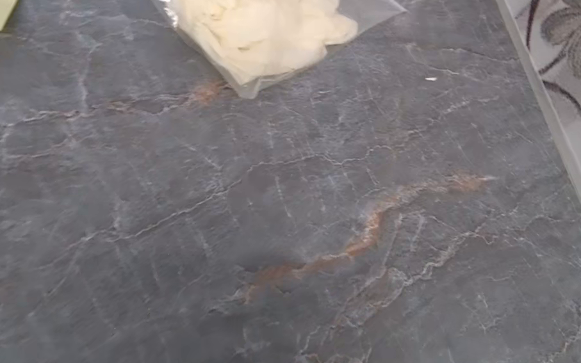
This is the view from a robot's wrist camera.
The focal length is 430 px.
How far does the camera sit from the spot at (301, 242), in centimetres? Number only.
22.2

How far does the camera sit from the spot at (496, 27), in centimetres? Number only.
36.7

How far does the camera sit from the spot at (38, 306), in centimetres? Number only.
17.1

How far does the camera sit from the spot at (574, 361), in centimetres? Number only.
24.4

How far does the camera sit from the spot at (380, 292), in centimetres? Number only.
22.5

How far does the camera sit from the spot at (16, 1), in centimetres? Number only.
22.7

